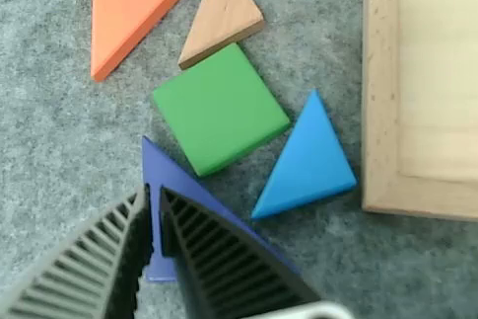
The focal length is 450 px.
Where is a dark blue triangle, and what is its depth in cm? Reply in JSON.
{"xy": [159, 168], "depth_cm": 14.2}
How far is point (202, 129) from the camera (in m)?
0.148
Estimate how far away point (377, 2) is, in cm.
14.5
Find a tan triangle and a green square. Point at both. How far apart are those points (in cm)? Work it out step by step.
Tan triangle: pixel (224, 14), depth ≈ 16.2 cm
Green square: pixel (222, 110), depth ≈ 14.9 cm
Offset in the image plane ≈ 3.5 cm
Depth offset = 16.2 - 14.9 = 1.3 cm
Distance = √(offset in the image plane² + depth offset²) = √(3.5² + 1.3²) = 3.7 cm
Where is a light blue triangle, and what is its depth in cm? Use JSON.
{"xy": [308, 164], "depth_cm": 13.7}
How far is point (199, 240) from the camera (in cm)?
10.4
